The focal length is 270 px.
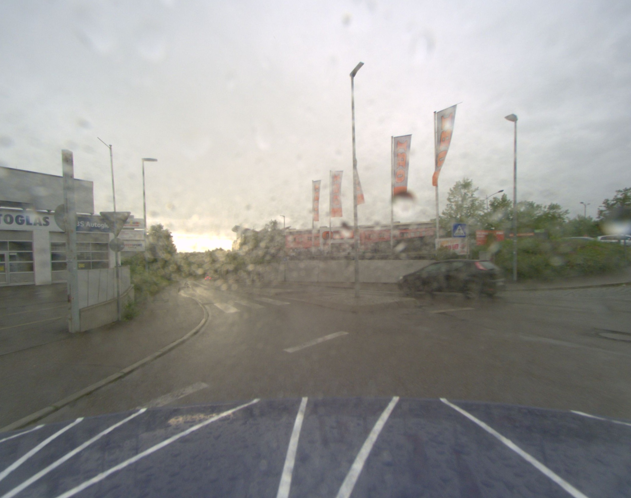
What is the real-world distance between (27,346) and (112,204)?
10.1 metres

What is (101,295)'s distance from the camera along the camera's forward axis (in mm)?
6927

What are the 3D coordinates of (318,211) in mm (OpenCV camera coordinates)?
(255, -3904, 28754)

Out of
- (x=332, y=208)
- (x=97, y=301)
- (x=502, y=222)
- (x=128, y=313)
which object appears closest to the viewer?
(x=97, y=301)

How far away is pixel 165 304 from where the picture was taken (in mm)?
14027

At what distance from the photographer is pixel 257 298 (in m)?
14.5

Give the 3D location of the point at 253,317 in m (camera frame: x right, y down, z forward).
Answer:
(-2.10, 2.27, 8.75)

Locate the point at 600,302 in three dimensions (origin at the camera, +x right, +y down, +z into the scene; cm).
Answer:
(884, 168, 867)

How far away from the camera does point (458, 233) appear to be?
46.4 feet

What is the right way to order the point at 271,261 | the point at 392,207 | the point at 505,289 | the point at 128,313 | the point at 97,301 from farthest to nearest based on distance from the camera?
the point at 271,261, the point at 392,207, the point at 505,289, the point at 128,313, the point at 97,301

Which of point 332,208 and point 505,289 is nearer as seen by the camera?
point 505,289

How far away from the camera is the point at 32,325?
21.6 feet

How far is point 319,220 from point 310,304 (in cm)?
1926

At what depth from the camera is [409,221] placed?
264 feet

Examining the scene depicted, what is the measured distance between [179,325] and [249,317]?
2.14 metres

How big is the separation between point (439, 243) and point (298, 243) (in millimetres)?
59156

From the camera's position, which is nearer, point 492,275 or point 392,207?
point 492,275

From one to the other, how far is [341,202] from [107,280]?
69.6ft

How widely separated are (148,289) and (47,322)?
8328 mm

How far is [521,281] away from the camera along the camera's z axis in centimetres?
859

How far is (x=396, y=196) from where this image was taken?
19111 mm

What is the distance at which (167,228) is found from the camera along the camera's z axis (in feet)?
215
